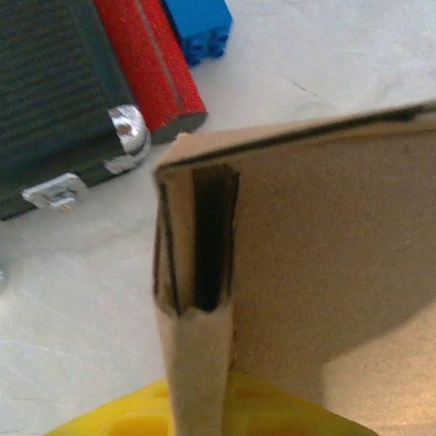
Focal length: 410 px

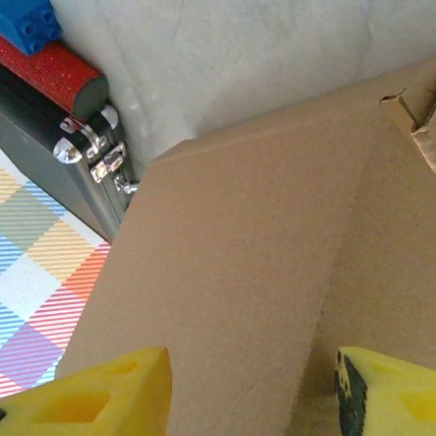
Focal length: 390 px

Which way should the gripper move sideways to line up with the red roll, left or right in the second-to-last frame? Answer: left
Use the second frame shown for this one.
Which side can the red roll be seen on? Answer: left
